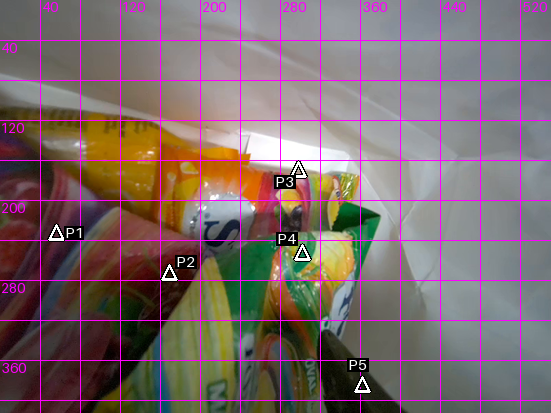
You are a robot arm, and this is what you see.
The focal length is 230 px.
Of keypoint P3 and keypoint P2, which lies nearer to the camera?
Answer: keypoint P2
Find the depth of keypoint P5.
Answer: about 66 mm
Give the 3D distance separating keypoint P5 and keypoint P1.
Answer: about 104 mm
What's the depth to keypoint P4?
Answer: about 92 mm
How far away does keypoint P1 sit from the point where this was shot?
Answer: about 69 mm
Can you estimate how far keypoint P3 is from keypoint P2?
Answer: about 114 mm
